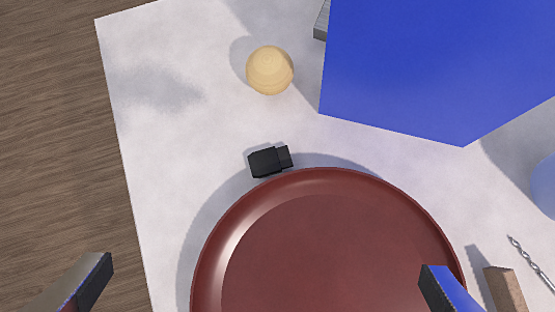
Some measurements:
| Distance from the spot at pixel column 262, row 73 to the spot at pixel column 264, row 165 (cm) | 8.0 |
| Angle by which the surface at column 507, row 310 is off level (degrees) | 90 |
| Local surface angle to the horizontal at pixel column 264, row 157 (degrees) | 0 |
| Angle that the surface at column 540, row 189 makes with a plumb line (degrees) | 10 |
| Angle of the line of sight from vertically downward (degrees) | 13 |
